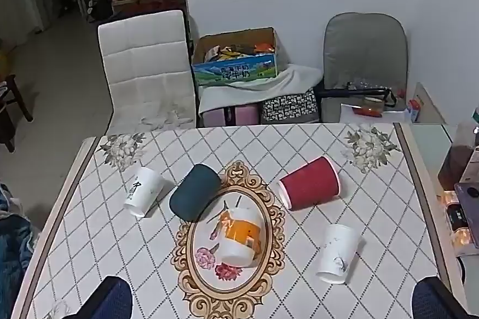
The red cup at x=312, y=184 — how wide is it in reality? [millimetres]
about 81 millimetres

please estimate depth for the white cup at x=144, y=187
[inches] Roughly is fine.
about 27 inches

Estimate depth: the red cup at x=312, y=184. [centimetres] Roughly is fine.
about 66 centimetres

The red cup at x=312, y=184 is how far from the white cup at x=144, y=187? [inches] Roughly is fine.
about 14 inches

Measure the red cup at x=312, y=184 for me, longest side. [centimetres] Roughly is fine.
about 12 centimetres

